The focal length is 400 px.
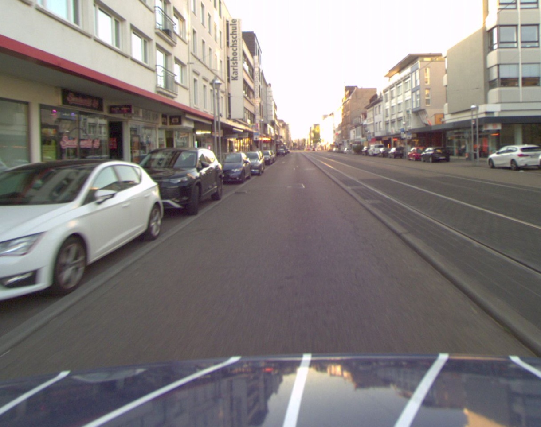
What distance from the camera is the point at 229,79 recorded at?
3922 cm

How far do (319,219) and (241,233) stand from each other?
6.57 ft

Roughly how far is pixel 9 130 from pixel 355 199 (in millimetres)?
9365

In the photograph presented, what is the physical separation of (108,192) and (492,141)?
35.2 m

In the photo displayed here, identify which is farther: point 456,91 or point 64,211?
point 456,91

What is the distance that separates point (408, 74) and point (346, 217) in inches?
2070

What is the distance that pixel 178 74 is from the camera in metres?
24.9

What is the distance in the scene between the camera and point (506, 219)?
7.88 m

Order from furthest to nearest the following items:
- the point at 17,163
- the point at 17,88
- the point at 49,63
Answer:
the point at 17,163, the point at 17,88, the point at 49,63

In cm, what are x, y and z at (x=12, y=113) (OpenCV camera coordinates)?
(-644, -257, 1057)

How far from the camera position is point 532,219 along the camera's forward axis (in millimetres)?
7682

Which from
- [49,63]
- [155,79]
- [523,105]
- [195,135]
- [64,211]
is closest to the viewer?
[64,211]

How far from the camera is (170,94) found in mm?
20618

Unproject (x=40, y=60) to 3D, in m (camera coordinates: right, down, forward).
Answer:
(-4.55, -3.07, 8.16)

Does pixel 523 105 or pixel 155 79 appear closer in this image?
pixel 155 79

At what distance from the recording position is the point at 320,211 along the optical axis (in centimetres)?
1057

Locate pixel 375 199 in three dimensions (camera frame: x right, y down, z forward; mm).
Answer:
(3060, -395, 11450)

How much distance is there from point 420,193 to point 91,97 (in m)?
10.9

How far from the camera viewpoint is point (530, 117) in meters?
29.1

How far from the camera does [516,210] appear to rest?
29.0 feet

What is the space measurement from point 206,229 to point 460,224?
17.3 ft

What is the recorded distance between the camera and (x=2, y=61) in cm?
741

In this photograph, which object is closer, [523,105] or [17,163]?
[17,163]
